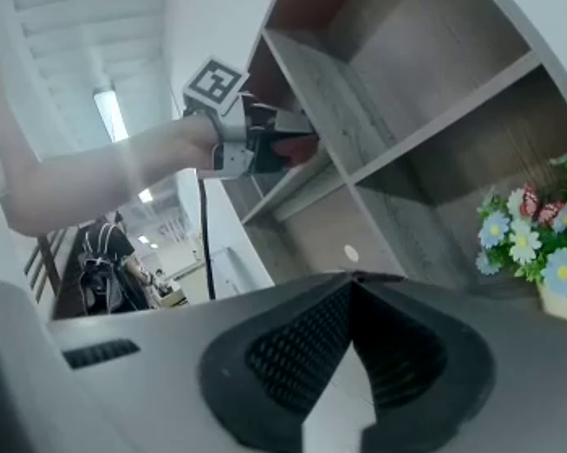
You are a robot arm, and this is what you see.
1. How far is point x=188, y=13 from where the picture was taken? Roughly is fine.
About 97 cm.
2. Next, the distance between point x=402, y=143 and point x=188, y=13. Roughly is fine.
About 139 cm.
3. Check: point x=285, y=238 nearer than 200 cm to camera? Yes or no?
Yes.
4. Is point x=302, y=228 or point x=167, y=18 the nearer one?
Point x=302, y=228.
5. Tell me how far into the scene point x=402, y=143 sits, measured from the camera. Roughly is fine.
About 22 cm.
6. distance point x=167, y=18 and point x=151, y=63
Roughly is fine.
About 76 cm.
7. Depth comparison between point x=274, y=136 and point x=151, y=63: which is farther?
Point x=151, y=63.
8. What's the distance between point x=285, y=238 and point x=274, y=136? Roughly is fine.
About 64 cm.
